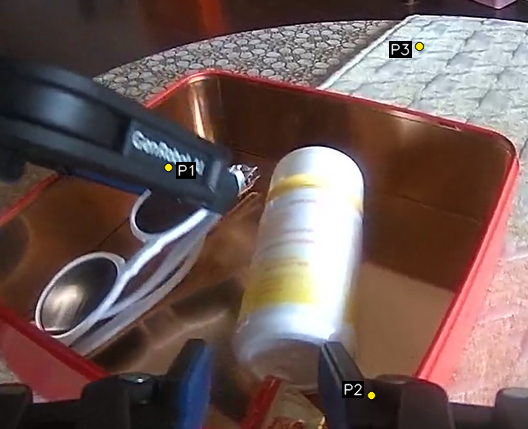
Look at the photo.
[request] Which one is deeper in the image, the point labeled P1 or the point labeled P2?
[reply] The point labeled P1
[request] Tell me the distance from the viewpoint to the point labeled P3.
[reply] 0.457 m
